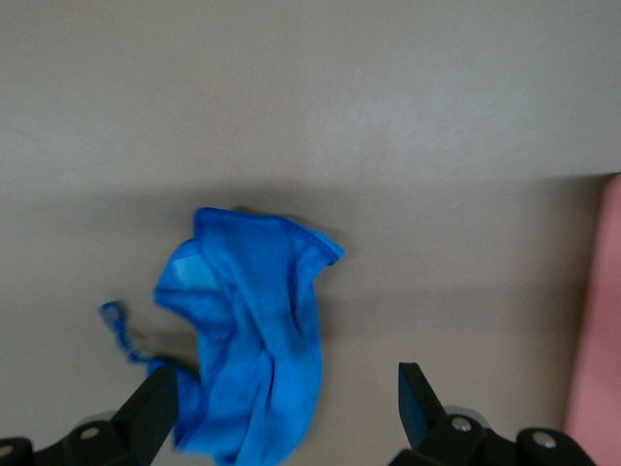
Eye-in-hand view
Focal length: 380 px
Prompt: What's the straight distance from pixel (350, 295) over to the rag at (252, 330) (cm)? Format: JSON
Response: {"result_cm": 7.4}

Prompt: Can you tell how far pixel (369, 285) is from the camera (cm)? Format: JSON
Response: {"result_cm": 27.1}

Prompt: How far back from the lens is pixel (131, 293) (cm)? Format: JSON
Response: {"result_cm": 28.2}

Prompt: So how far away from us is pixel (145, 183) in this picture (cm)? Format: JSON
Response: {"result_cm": 26.6}

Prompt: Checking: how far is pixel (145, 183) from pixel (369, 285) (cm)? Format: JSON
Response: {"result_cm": 17.6}

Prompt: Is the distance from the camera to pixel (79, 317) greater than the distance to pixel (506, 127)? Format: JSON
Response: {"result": true}

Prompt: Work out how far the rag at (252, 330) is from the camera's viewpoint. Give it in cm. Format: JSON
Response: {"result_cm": 26.2}

